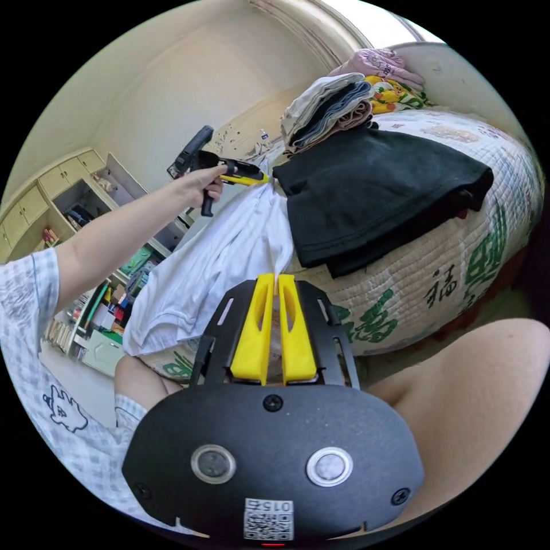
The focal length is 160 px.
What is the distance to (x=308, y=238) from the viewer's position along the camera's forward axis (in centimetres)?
31.0

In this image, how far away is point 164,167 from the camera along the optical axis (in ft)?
8.919

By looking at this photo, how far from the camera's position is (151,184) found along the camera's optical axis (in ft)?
9.527

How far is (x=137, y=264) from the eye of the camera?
9.151ft

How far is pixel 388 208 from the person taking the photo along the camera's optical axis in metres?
0.239

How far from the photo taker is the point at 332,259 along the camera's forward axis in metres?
0.286

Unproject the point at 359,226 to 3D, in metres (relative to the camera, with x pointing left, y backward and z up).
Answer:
(-0.148, -0.267, 0.102)

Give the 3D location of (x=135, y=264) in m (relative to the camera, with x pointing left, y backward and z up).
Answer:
(3.069, -2.749, 0.367)

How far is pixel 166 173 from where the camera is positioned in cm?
284.1

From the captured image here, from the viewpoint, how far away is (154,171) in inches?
106.61

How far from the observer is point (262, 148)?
2.276 m
